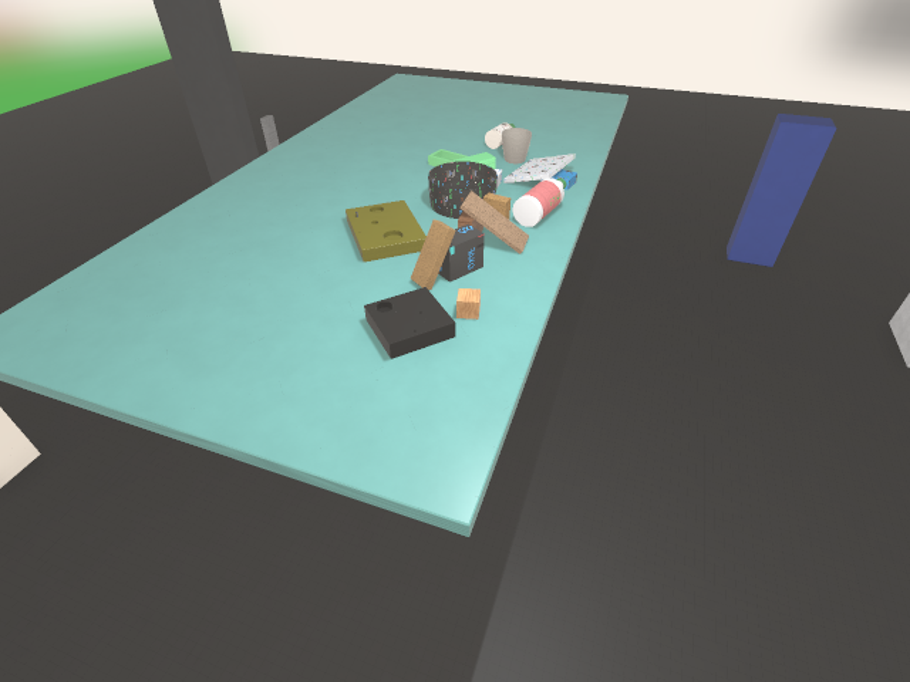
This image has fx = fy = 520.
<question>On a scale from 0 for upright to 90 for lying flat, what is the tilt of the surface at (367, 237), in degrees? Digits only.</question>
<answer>89</answer>
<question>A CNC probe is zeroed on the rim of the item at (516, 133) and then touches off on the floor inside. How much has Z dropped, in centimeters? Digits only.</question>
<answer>7</answer>
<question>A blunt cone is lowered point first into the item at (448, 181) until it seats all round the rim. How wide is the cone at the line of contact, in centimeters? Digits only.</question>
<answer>16</answer>
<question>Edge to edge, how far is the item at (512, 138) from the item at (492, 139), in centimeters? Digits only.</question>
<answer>4</answer>
